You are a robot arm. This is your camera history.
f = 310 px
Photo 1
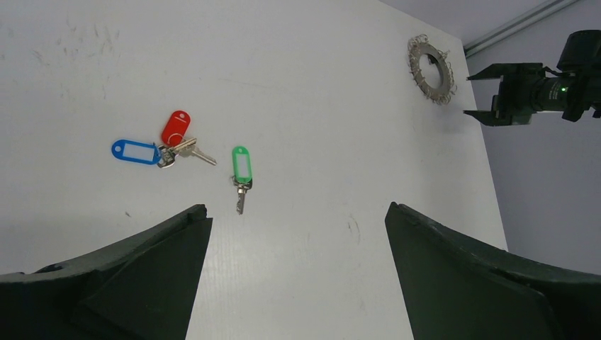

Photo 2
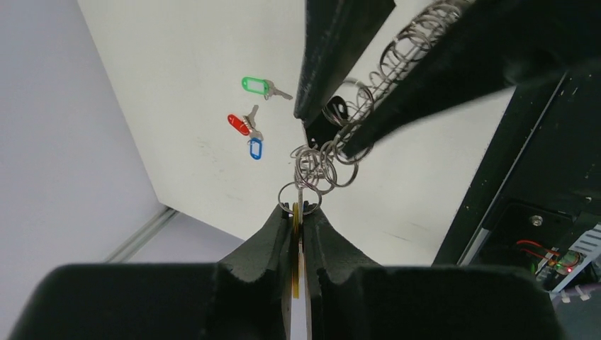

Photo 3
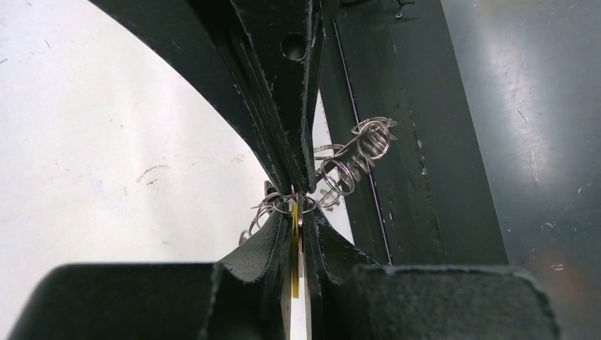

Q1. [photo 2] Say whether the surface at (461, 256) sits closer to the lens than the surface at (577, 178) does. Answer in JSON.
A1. {"estimate": false}

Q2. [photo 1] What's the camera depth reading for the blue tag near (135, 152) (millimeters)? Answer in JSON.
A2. {"estimate_mm": 328}

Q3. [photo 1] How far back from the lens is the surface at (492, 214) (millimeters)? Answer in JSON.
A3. {"estimate_mm": 727}

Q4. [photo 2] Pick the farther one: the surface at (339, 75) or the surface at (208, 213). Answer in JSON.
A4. {"estimate": "surface at (208, 213)"}

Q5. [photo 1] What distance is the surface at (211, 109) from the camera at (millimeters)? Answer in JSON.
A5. {"estimate_mm": 391}

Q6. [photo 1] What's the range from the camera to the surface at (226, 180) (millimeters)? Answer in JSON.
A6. {"estimate_mm": 382}

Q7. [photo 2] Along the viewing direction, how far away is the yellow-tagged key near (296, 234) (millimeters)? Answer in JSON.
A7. {"estimate_mm": 107}

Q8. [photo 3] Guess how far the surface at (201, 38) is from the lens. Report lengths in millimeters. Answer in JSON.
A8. {"estimate_mm": 88}

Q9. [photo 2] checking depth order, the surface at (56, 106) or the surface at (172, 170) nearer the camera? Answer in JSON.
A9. {"estimate": "surface at (56, 106)"}

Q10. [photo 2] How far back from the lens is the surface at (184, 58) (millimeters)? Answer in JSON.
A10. {"estimate_mm": 500}

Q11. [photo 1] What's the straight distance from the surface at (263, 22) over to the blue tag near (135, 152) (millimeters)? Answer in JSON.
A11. {"estimate_mm": 280}

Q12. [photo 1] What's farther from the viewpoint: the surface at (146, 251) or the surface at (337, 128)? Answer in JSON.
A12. {"estimate": "surface at (337, 128)"}

